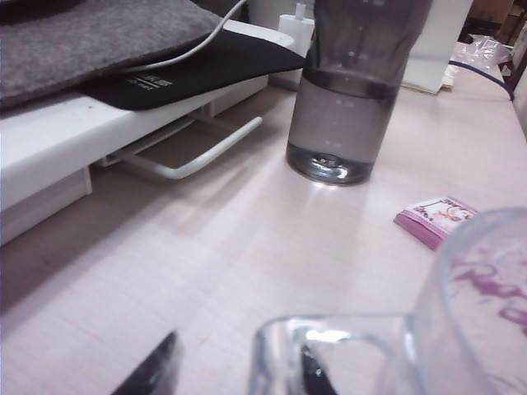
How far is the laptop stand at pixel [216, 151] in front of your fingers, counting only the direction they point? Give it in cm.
about 14.2 centimeters
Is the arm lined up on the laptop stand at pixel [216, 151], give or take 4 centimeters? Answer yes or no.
yes
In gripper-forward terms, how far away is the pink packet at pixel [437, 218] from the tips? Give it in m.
about 0.143 meters
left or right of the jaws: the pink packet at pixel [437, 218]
right
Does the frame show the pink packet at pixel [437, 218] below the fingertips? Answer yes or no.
no
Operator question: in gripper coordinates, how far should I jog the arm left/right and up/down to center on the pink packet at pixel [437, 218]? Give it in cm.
right 11.6 centimeters, down 5.0 centimeters
